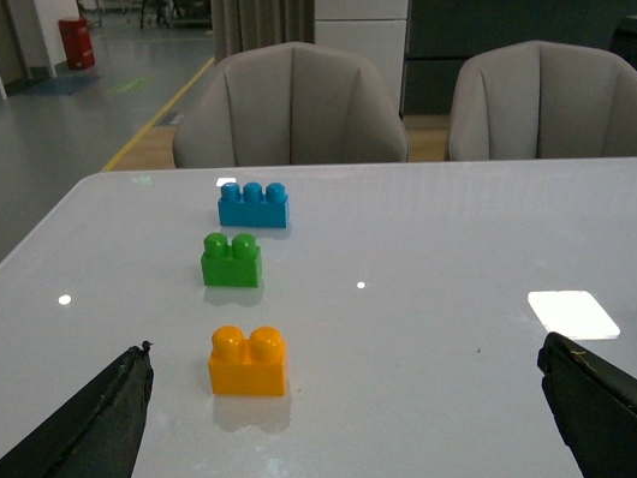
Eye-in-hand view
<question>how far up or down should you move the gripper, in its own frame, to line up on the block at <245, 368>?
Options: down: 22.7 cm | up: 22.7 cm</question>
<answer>down: 22.7 cm</answer>
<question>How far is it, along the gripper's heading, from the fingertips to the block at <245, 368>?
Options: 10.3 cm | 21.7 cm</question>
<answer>21.7 cm</answer>
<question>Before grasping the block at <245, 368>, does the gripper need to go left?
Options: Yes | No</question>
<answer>Yes</answer>
